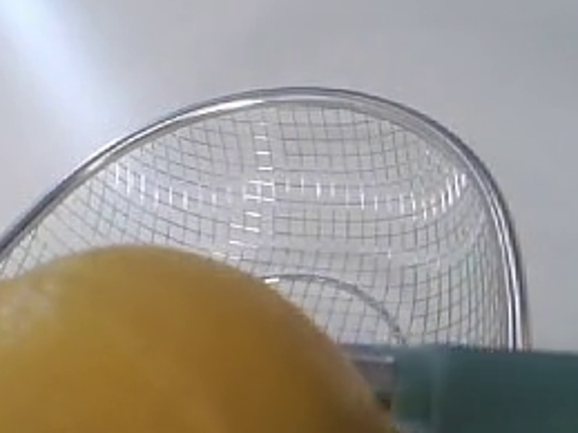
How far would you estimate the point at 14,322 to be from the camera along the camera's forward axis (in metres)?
0.098

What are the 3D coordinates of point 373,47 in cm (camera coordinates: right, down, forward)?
(3.9, -8.0, 53.3)

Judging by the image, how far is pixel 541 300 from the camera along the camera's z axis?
400 millimetres

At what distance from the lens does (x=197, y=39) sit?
0.596 meters

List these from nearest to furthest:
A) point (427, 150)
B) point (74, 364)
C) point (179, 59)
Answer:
1. point (74, 364)
2. point (427, 150)
3. point (179, 59)

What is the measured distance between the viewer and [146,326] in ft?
0.315

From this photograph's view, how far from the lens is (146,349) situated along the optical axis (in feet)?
0.308

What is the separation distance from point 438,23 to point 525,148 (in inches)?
3.95

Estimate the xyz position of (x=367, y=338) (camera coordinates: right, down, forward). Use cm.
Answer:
(2.7, 4.4, 40.2)

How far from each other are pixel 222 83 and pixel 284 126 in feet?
0.445

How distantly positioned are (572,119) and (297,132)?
110mm

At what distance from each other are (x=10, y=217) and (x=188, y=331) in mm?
467

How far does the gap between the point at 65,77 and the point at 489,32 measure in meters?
0.240

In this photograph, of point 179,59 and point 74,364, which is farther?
point 179,59

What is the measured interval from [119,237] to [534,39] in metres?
0.199

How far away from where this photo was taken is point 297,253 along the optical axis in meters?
0.436

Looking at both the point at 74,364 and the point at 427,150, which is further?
the point at 427,150

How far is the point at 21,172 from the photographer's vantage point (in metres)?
0.568

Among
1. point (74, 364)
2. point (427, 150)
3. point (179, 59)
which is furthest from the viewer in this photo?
point (179, 59)

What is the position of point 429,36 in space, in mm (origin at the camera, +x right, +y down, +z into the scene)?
(63, -82, 524)

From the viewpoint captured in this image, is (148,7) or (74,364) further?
(148,7)

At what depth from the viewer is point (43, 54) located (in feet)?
2.112

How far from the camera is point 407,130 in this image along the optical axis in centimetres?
38.5
